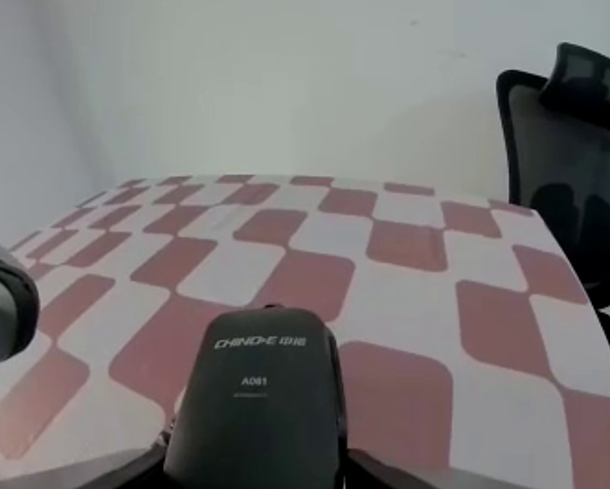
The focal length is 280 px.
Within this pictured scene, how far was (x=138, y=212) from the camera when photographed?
1.275 feet

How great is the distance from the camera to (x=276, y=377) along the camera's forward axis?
0.089 meters

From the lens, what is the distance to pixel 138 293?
0.212m

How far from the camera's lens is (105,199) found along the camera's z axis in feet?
1.580

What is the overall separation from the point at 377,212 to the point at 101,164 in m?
1.490

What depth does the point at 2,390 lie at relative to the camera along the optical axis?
0.368ft

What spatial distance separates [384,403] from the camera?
0.128 meters

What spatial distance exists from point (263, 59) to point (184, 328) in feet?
3.150

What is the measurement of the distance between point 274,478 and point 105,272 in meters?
0.276

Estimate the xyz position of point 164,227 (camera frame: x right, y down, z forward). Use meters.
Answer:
(-0.177, -0.028, 0.330)

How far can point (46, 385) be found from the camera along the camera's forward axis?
123 millimetres

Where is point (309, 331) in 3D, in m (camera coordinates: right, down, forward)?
(0.002, 0.034, 0.107)

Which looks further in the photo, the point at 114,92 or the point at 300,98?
the point at 114,92

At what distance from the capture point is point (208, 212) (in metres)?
0.356

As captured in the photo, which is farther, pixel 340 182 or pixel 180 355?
pixel 340 182

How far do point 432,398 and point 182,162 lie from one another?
1230 millimetres

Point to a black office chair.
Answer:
(588,153)

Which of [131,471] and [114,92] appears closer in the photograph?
[131,471]
